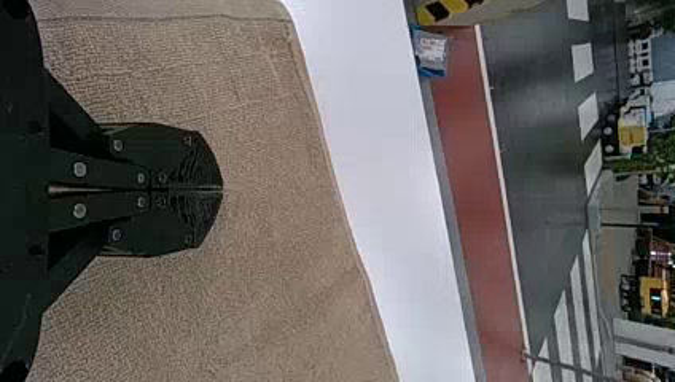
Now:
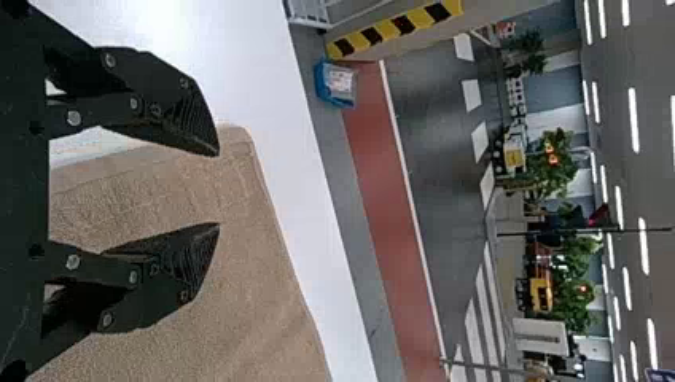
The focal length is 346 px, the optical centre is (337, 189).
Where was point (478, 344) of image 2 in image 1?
[568, 343]
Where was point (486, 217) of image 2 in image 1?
[588, 203]
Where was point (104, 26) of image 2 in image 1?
out of view
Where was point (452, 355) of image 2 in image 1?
[537, 351]
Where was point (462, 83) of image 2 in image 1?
[572, 48]
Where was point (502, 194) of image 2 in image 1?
[611, 179]
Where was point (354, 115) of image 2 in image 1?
[444, 86]
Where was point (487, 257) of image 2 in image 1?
[586, 247]
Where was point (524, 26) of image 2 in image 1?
out of view
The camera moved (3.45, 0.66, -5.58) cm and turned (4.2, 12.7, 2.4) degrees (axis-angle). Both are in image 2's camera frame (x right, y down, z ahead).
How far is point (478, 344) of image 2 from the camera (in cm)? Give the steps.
In image 1: (568, 343)
Lens distortion: small
Without the rotation = (568, 343) rotated by (-4.2, -12.7, -2.4) degrees = (481, 347)
Parallax in x = 481 - 478 = 3 px, too small to triangulate
Depth ≈ 471.7 cm
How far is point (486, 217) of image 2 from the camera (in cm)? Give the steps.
In image 1: (588, 203)
Lens distortion: small
Without the rotation = (588, 203) rotated by (-4.2, -12.7, -2.4) degrees = (487, 218)
Parallax in x = 487 - 486 = 1 px, too small to triangulate
Depth ≈ 651.3 cm
